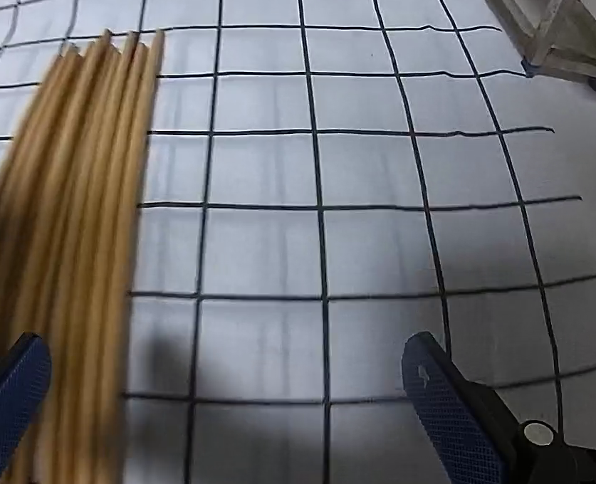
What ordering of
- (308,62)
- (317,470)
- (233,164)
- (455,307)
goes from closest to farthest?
(317,470), (455,307), (233,164), (308,62)

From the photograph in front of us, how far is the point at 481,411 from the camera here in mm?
78

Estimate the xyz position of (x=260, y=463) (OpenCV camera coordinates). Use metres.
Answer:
(-0.010, 0.075, 0.135)

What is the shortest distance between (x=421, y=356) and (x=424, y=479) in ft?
0.222

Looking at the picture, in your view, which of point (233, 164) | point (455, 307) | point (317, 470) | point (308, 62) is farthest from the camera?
point (308, 62)

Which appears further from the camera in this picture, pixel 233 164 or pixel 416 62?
pixel 416 62

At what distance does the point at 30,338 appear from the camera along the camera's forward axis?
0.092 m

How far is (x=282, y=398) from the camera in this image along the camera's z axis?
0.478 feet

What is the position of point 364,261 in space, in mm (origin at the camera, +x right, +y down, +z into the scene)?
(26, 8, 171)

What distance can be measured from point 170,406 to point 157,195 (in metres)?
0.086

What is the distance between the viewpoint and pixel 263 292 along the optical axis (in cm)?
16.2

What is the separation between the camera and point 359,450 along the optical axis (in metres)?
0.139

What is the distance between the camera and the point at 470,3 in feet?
0.778

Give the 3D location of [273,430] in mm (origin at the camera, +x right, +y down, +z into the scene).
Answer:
(-7, 65, 140)

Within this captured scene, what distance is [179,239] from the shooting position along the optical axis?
16.8cm

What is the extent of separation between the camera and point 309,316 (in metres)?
0.160

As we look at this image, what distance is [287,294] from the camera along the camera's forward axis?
16.3 cm

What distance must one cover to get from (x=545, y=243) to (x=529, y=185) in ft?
0.095

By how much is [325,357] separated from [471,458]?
8.3 centimetres

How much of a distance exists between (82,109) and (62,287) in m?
0.093

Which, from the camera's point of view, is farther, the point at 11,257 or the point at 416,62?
the point at 416,62

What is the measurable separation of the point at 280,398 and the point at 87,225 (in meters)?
0.102
